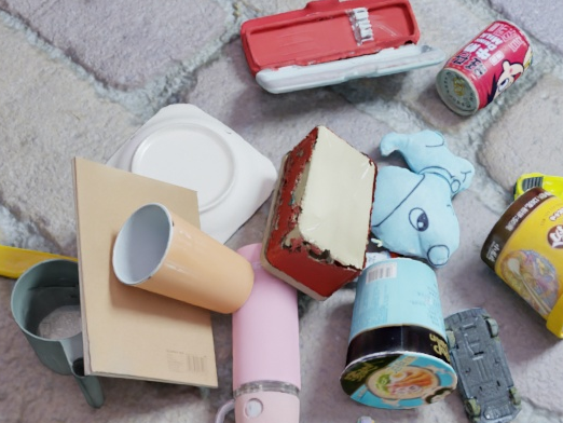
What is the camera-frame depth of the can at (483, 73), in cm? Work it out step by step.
Edges: (444, 103), (525, 33)
Actual size across the line of sight: about 11.7 cm
Size in pixels = sqrt((525 - 444)^2 + (103 - 33)^2) = 107 px
Focal length: about 990 px
Depth = focal length * actual size / size in pixels = 990 * 11.7 / 107 = 108.3 cm
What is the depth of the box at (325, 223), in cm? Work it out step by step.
Edges: (340, 137), (302, 293)
Actual size across the line of sight: about 15.8 cm
Size in pixels = sqrt((340 - 302)^2 + (293 - 137)^2) = 161 px
Depth = focal length * actual size / size in pixels = 990 * 15.8 / 161 = 97.2 cm
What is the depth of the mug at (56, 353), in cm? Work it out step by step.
Edges: (62, 258), (91, 406)
Actual size across the line of sight: about 14.4 cm
Size in pixels = sqrt((91 - 62)^2 + (406 - 258)^2) = 151 px
Depth = focal length * actual size / size in pixels = 990 * 14.4 / 151 = 94.4 cm
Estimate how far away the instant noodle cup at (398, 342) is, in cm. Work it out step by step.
Edges: (398, 256), (398, 409)
Actual size across the line of sight: about 14.8 cm
Size in pixels = 409 - 256 = 153 px
Depth = focal length * actual size / size in pixels = 990 * 14.8 / 153 = 95.8 cm
